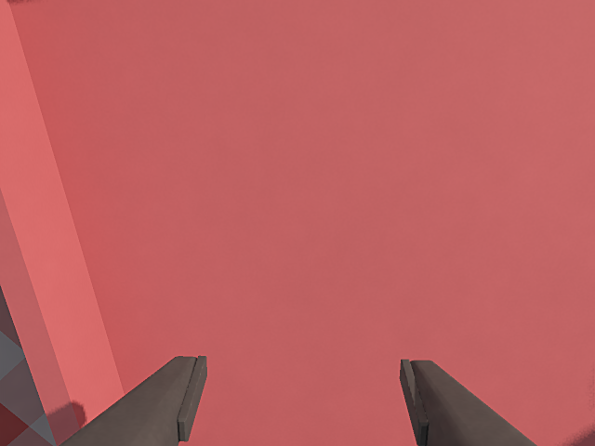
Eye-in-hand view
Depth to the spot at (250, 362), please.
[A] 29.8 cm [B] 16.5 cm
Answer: [B] 16.5 cm
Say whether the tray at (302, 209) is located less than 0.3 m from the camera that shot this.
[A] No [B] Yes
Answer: [B] Yes
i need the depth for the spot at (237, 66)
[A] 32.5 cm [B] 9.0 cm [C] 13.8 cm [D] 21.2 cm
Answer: [C] 13.8 cm
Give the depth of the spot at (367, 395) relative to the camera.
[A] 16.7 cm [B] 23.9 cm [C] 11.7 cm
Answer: [A] 16.7 cm
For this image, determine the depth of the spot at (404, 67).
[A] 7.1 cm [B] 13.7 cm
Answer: [B] 13.7 cm
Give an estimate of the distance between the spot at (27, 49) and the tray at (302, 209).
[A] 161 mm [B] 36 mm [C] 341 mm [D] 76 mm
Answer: [D] 76 mm
